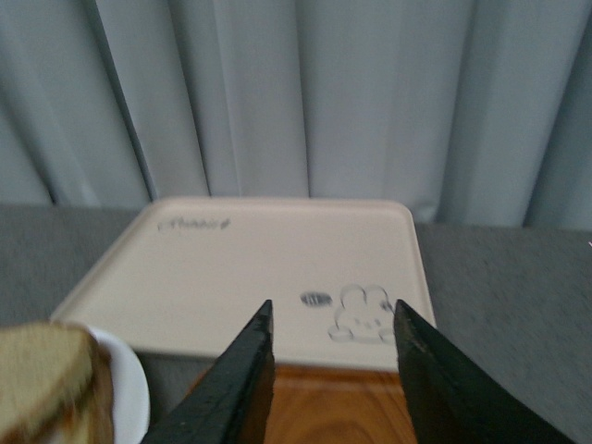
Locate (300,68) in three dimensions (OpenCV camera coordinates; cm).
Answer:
(0.4, -18.5, 43.2)

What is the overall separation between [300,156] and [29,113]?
38.6 centimetres

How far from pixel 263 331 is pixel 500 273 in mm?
396

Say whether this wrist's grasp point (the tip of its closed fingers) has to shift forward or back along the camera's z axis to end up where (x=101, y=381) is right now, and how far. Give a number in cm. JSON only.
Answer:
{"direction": "forward", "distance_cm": 17.0}

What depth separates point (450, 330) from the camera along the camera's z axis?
0.345 metres

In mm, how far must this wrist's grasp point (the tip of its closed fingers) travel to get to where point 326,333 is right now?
261

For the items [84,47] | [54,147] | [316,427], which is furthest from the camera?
[54,147]

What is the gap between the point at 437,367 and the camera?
0.075 metres

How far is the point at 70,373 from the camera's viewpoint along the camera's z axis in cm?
24.1

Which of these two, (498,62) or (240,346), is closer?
(240,346)

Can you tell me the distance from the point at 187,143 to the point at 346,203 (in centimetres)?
23.0

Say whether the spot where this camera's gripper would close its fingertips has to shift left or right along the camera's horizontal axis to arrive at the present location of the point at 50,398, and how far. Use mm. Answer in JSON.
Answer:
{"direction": "left", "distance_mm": 159}

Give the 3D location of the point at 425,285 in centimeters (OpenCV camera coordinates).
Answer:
(13.1, 6.1, 37.6)

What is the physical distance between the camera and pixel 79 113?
1.566 feet

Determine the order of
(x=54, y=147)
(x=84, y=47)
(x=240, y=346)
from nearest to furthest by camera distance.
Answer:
(x=240, y=346)
(x=84, y=47)
(x=54, y=147)

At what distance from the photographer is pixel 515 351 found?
0.323 m

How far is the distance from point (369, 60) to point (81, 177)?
0.447 meters

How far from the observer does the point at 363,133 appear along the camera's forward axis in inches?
17.95

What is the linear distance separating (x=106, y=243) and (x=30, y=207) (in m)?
0.208

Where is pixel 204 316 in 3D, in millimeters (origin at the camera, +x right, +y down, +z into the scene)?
(-94, 93, 376)

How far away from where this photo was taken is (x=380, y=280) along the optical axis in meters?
0.402

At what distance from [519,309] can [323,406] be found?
0.220 meters

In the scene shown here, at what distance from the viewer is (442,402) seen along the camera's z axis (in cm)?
7.3

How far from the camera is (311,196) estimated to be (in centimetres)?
52.9

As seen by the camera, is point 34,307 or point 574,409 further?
point 34,307

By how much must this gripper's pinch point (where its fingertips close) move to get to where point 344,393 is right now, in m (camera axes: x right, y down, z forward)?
(0.031, 0.113, 0.196)

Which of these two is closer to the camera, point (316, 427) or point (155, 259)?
point (316, 427)
